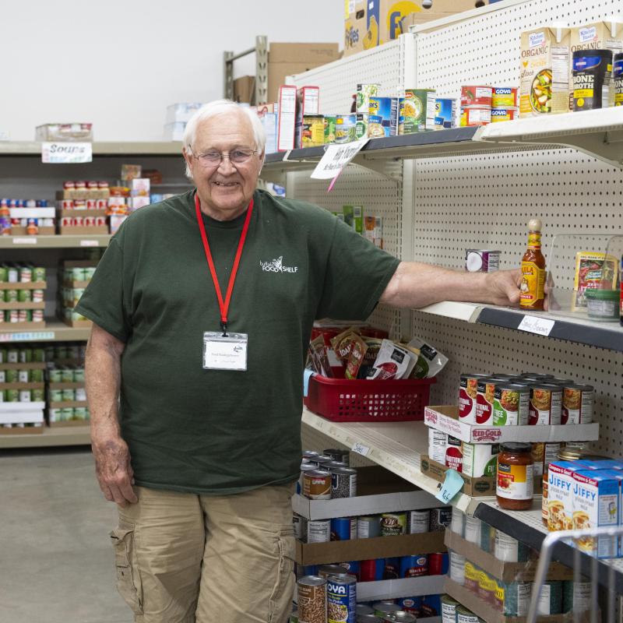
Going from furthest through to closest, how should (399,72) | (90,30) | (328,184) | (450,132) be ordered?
1. (90,30)
2. (328,184)
3. (399,72)
4. (450,132)

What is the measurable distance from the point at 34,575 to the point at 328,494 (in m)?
1.82

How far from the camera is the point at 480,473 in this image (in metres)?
2.53

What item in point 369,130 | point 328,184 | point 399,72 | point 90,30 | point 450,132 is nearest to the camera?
point 450,132

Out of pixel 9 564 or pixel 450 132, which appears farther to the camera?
pixel 9 564

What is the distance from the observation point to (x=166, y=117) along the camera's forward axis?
7297 mm

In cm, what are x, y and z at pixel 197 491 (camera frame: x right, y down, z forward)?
(-32, 50, 263)

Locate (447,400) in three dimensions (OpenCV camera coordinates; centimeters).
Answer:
(51, 34, 361)

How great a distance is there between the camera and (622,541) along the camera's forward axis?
201 cm

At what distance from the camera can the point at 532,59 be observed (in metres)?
2.29

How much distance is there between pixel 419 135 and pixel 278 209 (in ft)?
1.51

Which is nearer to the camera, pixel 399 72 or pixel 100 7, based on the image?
pixel 399 72

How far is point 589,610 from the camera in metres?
2.25

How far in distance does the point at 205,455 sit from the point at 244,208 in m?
0.71

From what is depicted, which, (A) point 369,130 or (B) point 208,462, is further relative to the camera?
(A) point 369,130

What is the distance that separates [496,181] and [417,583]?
1.40m

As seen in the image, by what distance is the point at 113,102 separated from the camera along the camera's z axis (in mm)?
7254

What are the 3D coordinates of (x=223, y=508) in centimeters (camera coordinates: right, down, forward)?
(-25, 55, 267)

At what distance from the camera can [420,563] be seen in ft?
10.8

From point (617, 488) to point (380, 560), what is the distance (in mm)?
1343

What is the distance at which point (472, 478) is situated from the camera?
2.54 metres

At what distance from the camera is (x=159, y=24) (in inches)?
288

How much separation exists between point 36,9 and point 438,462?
5.62 metres
